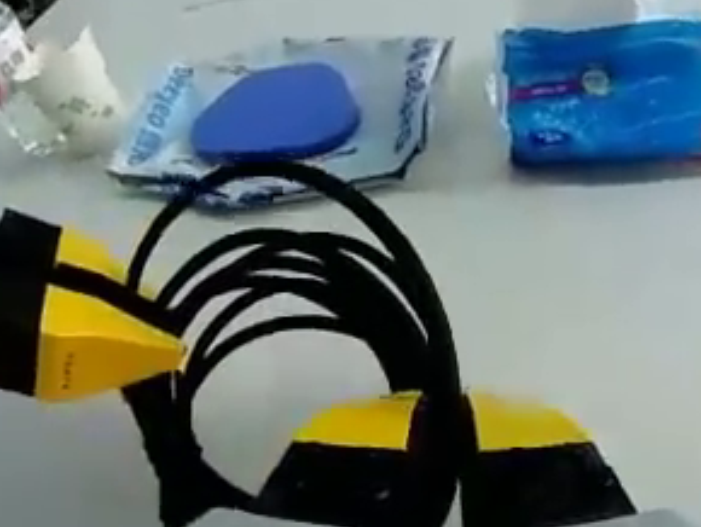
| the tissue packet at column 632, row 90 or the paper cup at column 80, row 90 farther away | The paper cup. |
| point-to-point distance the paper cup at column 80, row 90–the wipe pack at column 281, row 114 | 6.5 in. |
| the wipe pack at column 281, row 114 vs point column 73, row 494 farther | The wipe pack at column 281, row 114. |
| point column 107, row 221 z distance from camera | 12.4 in. |
